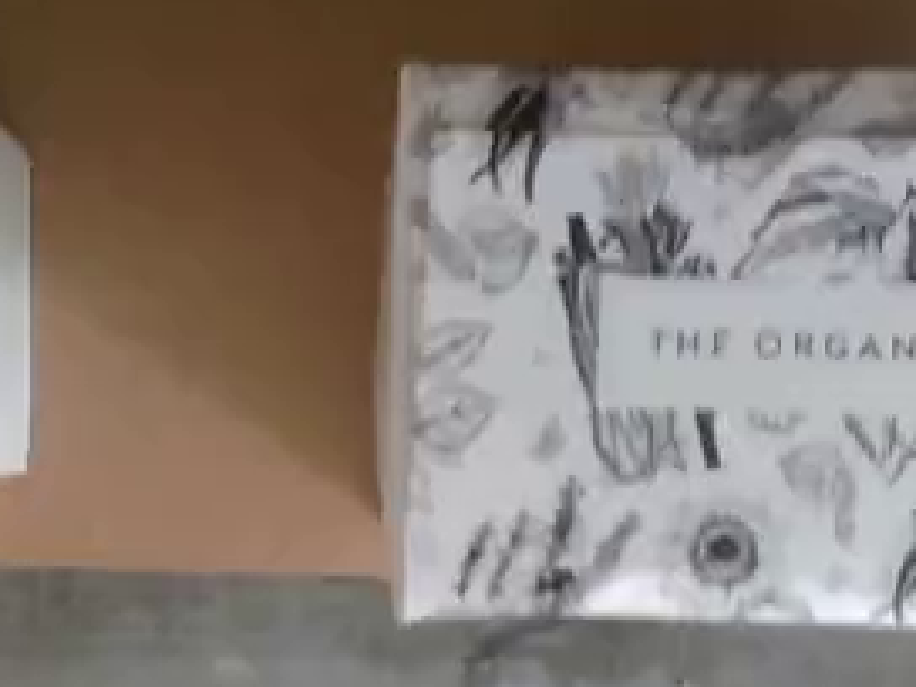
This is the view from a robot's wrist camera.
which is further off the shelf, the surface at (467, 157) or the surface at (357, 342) the surface at (467, 157)
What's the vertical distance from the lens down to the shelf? 41.3 centimetres
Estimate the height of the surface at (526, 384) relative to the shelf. 18.7 centimetres
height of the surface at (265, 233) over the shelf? 0.0 centimetres
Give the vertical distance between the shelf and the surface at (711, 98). 18.5 centimetres
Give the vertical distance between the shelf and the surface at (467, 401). 18.6 centimetres
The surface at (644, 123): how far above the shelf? 18.6 centimetres
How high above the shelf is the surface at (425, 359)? 18.7 centimetres
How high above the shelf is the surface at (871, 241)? 18.7 centimetres
